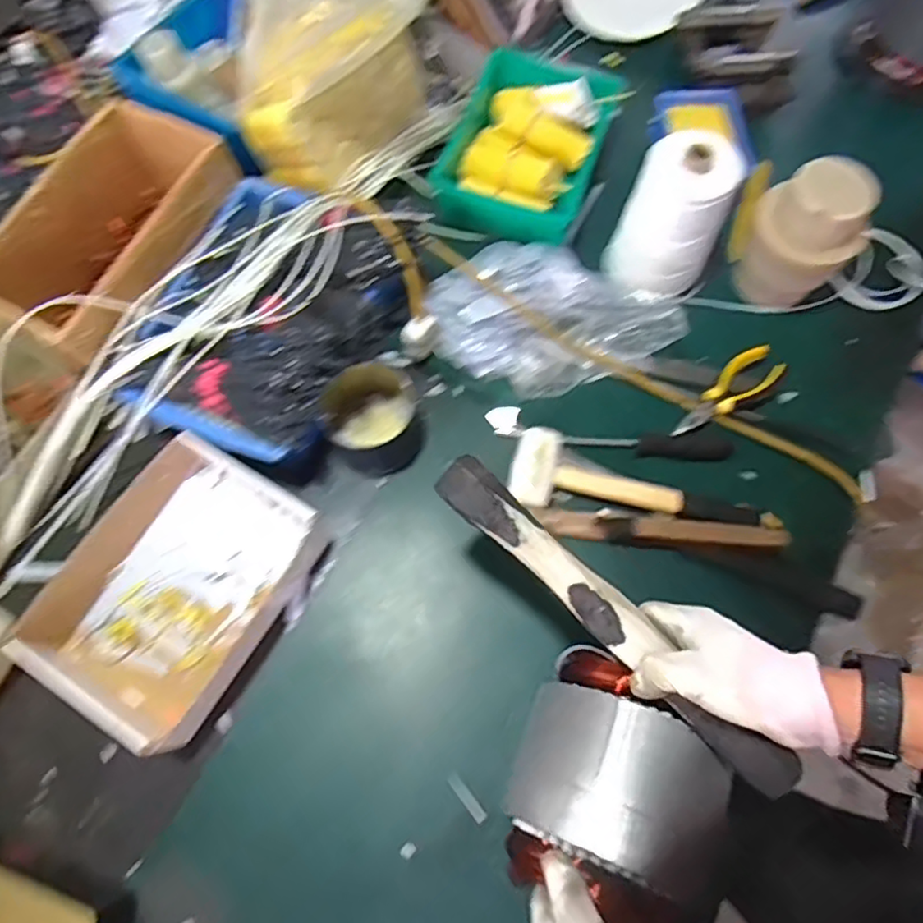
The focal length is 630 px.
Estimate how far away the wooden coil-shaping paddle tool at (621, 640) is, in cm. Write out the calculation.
Opposite edges: (447, 466), (792, 789)
True size across the view ≈ 34.6 cm
Size in the image = √((792 − 447)² + (789 − 466)²) = 473 px
Depth = focal length × true size ÷ size in the image = 630 × 34.6 ÷ 473 = 46.1 cm
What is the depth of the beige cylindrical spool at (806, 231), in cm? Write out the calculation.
Opposite edges: (734, 287), (878, 178)
True size across the view ≈ 20.2 cm
Size in the image = √((878 − 734)² + (287 − 178)²) = 181 px
Depth = focal length × true size ÷ size in the image = 630 × 20.2 ÷ 181 = 70.3 cm
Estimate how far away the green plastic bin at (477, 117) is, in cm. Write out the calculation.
Opposite edges: (557, 63), (490, 234)
True size across the view ≈ 23.3 cm
Size in the image = √((557 − 490)² + (234 − 63)²) = 184 px
Depth = focal length × true size ÷ size in the image = 630 × 23.3 ÷ 184 = 79.8 cm
